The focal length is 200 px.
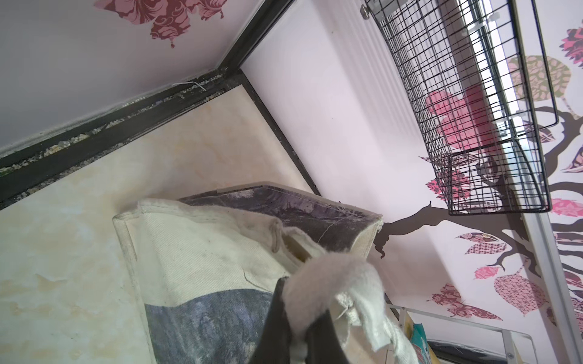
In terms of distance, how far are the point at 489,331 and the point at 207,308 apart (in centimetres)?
93.6

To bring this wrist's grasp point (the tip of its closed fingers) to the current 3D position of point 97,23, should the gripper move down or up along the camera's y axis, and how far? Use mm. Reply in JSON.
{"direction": "up", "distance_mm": 190}

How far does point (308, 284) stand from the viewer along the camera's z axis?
74mm

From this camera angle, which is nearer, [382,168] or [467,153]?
[467,153]

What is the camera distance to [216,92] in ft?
1.467

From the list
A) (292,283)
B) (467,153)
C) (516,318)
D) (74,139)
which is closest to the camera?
(292,283)

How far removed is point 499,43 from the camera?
0.891ft

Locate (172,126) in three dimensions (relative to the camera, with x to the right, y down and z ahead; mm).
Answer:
(-218, -78, 363)

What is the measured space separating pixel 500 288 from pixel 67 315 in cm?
88.4

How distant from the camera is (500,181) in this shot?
397mm

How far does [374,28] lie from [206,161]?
1.230ft

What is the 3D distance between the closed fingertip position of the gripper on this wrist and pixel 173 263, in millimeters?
142

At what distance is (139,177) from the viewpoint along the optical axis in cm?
31.4

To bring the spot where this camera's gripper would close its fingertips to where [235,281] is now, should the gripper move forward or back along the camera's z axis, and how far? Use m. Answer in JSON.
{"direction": "forward", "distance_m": 0.079}

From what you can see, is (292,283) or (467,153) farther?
(467,153)

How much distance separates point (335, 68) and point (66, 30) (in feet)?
1.246

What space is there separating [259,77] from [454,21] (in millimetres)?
382

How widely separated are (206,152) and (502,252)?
2.310 feet

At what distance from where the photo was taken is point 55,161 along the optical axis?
27.5 cm

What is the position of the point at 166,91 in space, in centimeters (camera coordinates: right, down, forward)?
(-26.0, -15.6, 41.4)

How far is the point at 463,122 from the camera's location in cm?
36.6

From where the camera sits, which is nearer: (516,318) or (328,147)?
(328,147)

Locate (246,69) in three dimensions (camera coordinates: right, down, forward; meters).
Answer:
(-0.122, -0.243, 0.511)

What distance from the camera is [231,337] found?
17.9cm

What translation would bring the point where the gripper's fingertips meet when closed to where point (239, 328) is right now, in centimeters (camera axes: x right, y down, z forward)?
(-4.7, 7.5, 8.3)

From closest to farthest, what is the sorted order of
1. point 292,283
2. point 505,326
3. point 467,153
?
point 292,283 < point 467,153 < point 505,326

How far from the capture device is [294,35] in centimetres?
41.5
